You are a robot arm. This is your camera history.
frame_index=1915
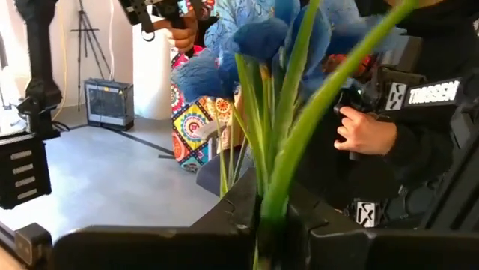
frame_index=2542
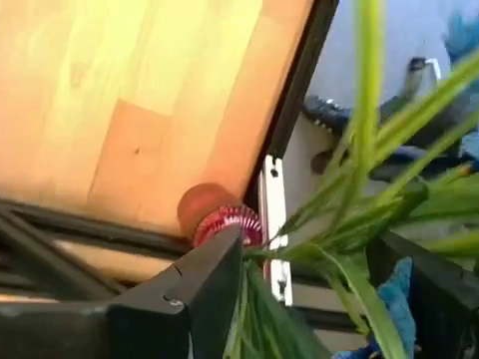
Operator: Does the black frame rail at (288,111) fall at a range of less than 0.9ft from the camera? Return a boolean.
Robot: False
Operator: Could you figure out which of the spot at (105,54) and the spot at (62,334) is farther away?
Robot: The spot at (105,54)
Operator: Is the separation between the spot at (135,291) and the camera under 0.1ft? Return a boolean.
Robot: False
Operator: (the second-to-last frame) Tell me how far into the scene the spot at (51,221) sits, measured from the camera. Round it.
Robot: 5ft
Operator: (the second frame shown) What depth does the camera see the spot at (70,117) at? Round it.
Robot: 1ft
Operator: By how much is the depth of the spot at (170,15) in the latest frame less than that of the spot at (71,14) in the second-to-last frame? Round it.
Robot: 9ft
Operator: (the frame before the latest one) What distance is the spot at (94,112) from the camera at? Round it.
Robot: 10ft
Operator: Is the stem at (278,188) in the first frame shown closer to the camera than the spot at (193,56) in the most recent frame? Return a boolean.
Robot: True
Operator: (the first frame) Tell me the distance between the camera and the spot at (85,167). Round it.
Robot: 7ft
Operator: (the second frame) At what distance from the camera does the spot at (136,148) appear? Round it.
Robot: 1ft
